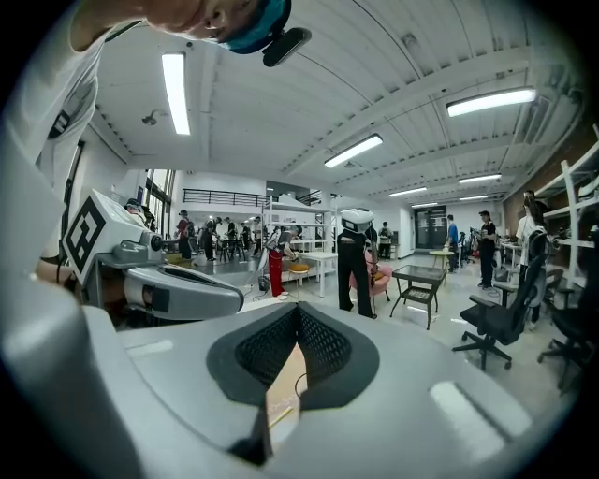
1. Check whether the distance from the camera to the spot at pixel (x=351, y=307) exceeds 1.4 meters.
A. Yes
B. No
A
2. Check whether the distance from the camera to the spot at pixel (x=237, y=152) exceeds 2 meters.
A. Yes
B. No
A
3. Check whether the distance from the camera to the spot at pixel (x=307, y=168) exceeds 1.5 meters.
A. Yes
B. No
A
